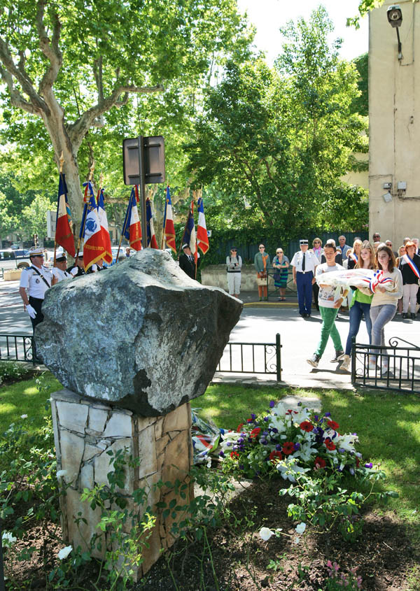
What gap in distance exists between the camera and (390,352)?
892cm

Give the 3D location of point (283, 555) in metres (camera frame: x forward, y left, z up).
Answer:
(3.11, -0.45, -1.62)

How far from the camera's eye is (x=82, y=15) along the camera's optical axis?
1541 centimetres

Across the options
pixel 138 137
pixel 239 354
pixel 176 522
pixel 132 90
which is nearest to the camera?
pixel 176 522

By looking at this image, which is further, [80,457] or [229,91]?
[229,91]

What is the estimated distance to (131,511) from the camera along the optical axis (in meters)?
2.97

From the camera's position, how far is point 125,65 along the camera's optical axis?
55.7 feet

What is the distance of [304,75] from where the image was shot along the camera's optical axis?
19844 millimetres

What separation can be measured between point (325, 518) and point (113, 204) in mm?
50734

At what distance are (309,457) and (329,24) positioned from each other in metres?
20.0

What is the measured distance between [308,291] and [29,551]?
441 inches

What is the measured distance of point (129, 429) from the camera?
3.09 m

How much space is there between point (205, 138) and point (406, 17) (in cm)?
803

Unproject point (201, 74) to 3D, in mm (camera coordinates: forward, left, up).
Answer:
(22797, 367, 10074)

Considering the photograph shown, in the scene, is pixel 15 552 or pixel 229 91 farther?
pixel 229 91

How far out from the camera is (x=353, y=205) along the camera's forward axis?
70.8 feet

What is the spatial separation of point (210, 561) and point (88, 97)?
80.1 ft

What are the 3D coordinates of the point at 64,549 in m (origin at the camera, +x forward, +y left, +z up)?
(3.01, 0.87, -1.53)

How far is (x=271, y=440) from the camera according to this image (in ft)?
14.6

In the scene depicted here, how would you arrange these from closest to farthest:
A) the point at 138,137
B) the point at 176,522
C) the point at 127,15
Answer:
1. the point at 176,522
2. the point at 138,137
3. the point at 127,15

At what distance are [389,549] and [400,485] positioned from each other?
0.84m

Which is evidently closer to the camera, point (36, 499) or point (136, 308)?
point (136, 308)

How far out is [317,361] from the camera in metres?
7.74
